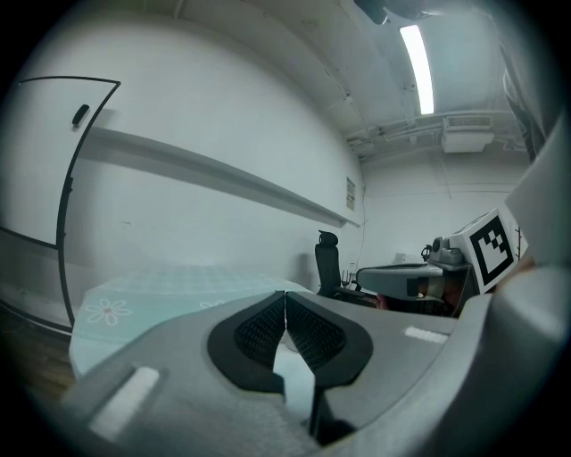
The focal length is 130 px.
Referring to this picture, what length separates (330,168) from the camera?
6.191 ft

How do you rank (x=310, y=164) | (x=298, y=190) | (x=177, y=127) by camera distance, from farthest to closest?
(x=310, y=164) > (x=298, y=190) > (x=177, y=127)

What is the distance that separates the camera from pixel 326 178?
1782 mm

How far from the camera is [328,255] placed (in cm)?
141.2

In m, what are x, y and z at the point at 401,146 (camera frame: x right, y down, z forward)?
(2.651, -1.814, 2.232)

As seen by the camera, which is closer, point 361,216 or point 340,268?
point 340,268

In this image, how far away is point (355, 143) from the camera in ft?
7.99

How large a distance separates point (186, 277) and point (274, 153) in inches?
46.98

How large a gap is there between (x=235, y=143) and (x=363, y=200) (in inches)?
116.69

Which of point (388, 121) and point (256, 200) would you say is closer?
point (256, 200)

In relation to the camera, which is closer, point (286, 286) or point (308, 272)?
point (286, 286)

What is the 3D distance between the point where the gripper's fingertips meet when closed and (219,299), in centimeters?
55.8

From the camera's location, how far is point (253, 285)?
28.78 inches

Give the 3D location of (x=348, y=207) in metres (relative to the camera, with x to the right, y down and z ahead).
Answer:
(1.144, -0.340, 2.318)

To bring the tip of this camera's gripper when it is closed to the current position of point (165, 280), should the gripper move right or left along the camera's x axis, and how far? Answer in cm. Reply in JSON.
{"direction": "left", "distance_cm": 61.4}

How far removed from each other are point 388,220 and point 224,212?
9.725 feet

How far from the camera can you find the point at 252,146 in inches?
39.67

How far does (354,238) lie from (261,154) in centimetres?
242.9

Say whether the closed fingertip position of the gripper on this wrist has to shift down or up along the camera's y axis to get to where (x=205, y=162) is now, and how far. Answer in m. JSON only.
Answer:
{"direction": "up", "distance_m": 0.520}

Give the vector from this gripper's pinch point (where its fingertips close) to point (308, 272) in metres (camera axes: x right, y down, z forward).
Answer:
(0.297, 0.584, 1.653)

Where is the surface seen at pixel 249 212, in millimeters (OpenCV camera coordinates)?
(-330, -119, 1186)

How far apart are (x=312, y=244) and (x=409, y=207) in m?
2.20

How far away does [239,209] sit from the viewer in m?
1.12

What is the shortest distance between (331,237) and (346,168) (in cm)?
163.3

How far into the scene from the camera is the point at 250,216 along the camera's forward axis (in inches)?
46.98

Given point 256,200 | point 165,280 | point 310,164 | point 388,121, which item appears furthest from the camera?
point 388,121

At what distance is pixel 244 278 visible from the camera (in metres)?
0.82
